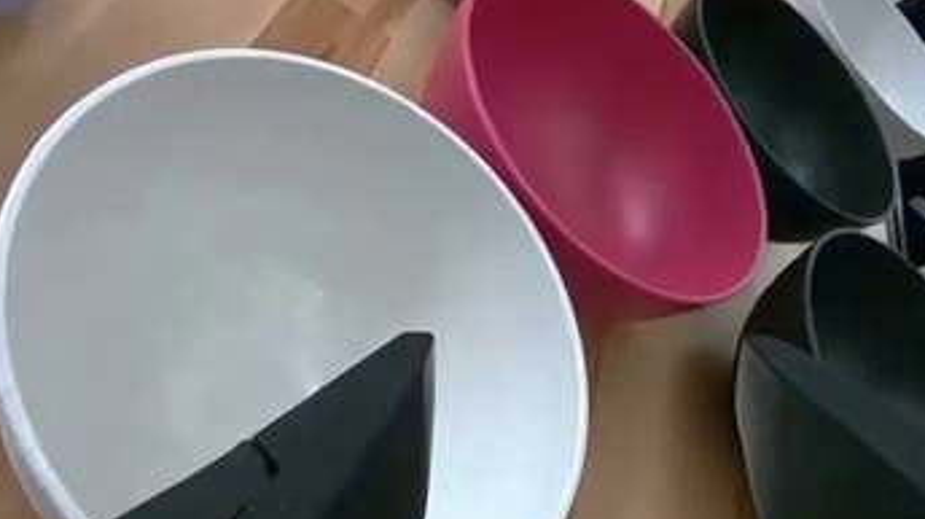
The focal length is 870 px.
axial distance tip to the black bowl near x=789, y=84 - 41.6 cm.
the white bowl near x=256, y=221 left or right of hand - Left.
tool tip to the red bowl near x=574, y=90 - 30.1 cm.
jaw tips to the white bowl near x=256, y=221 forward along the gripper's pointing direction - 14.8 cm.
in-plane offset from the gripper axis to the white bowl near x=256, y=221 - 9.0 cm left, 3.1 cm down.
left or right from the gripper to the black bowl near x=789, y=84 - Right.
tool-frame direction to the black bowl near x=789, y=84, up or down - Down.
